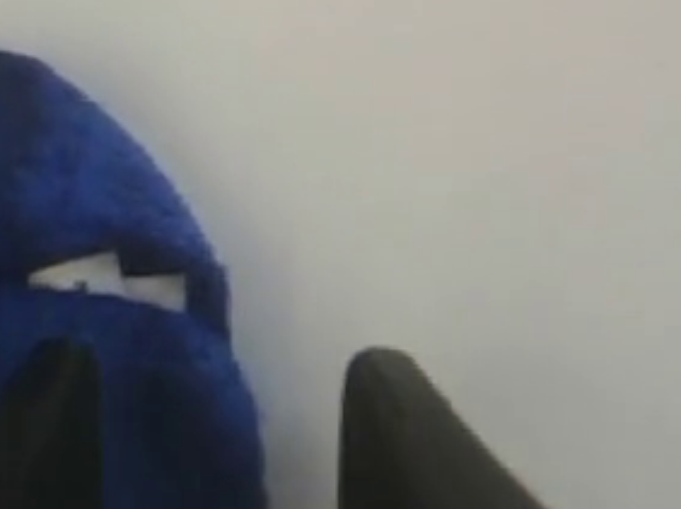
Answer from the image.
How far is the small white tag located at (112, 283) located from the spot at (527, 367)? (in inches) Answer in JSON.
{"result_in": 1.9}
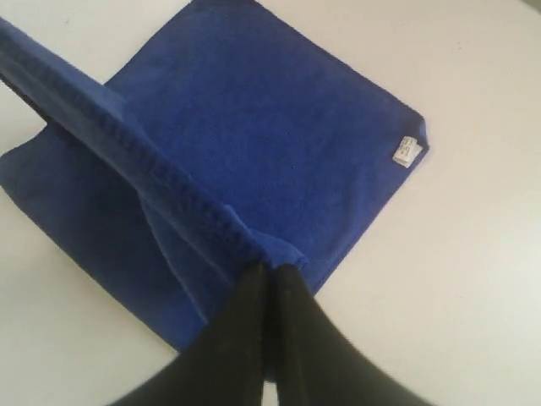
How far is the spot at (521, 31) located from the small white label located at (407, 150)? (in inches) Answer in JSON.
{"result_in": 7.7}
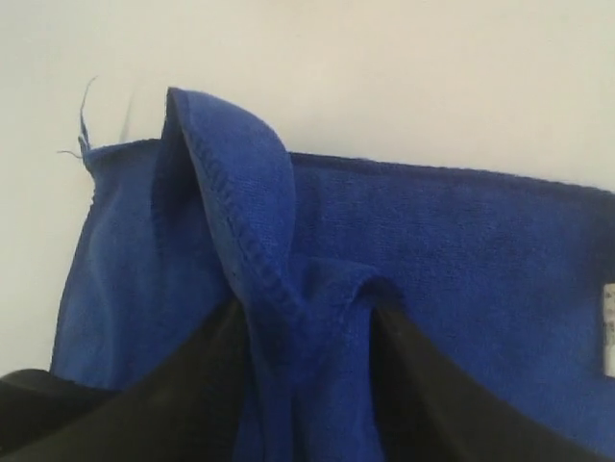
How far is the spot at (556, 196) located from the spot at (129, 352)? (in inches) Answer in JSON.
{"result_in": 7.8}
